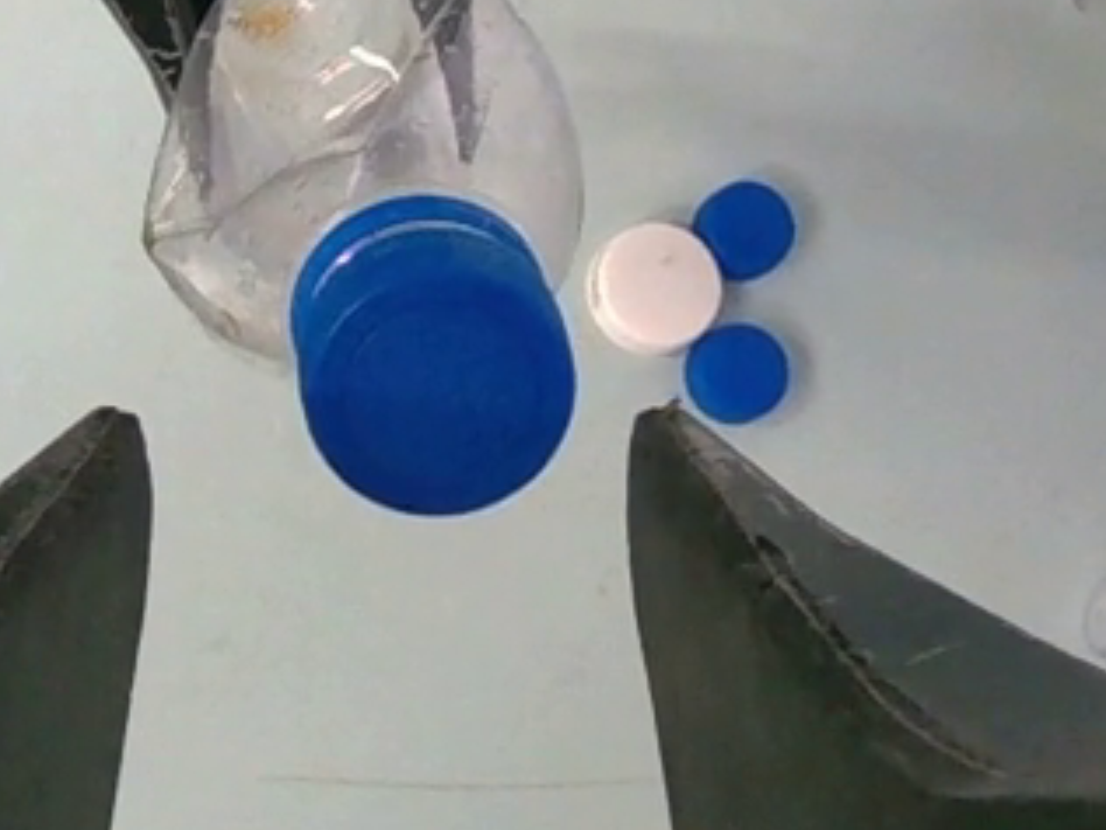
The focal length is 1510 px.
Exceeds 3 cm in width: the white cap seen at (652,281)?
Answer:
Yep.
How far does the camera sit from the blue cap seen at (432,351) (cm)?
Answer:
15.6 cm.
Tell me the distance between the blue cap seen at (432,351) and the white cap seen at (652,281). Report lengths in cm.
Answer:
31.4 cm.
Camera-to-white cap seen at (652,281) range (cm)?
Answer:
46.1 cm.
